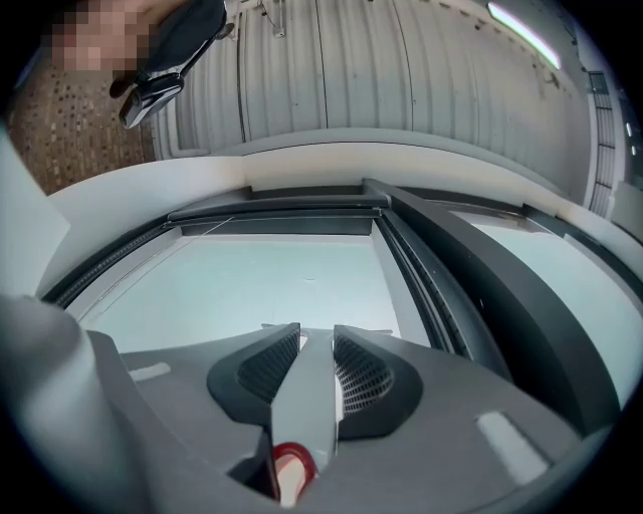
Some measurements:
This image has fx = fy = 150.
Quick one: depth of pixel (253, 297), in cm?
25.1 centimetres
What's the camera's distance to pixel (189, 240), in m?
0.525 metres
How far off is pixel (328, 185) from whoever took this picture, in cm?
116.4 centimetres
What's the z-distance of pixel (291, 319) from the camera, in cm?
20.9 centimetres
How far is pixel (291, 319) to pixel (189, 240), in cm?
61.5 centimetres
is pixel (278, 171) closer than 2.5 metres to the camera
Yes
